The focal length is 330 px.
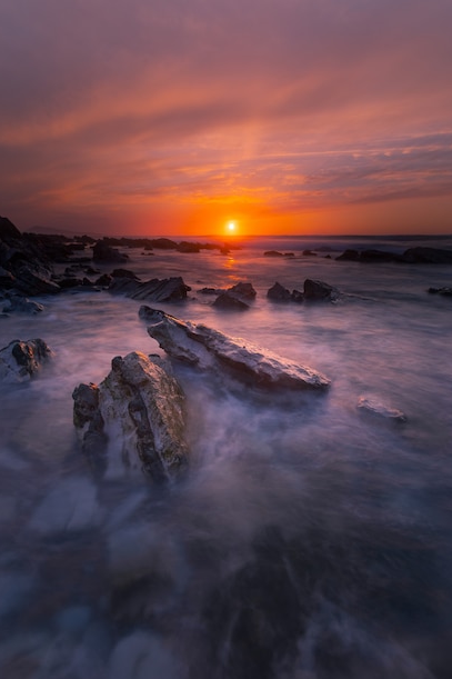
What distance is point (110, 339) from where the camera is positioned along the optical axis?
8411 millimetres

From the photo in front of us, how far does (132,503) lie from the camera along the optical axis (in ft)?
10.5

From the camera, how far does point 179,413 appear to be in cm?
422

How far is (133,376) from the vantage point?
13.8 ft

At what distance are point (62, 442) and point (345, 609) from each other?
11.2ft

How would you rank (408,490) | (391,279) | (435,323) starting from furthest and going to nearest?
(391,279), (435,323), (408,490)

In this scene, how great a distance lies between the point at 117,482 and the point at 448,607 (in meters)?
2.97

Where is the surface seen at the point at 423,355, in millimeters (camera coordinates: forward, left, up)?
(7408, -4427, -345)

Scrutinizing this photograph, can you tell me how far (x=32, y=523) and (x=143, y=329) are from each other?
6.47m

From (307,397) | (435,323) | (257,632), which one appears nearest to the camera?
(257,632)

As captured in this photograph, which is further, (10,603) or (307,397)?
(307,397)

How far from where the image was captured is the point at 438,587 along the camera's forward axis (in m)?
2.55

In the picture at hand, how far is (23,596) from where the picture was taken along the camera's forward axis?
245 cm

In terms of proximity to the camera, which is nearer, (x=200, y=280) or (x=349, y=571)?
(x=349, y=571)

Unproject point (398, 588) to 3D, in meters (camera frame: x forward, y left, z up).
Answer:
(2.54, -1.32, -1.90)

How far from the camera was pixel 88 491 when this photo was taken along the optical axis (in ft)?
11.0

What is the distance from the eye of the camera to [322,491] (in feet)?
11.2

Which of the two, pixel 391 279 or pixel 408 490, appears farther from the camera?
pixel 391 279

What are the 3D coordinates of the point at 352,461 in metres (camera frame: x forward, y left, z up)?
(3.84, -1.47, -1.42)

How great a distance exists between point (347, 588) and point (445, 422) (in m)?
3.10

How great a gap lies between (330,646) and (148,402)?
2.67 metres

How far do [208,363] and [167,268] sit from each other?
21.6m

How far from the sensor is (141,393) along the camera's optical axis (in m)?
4.03
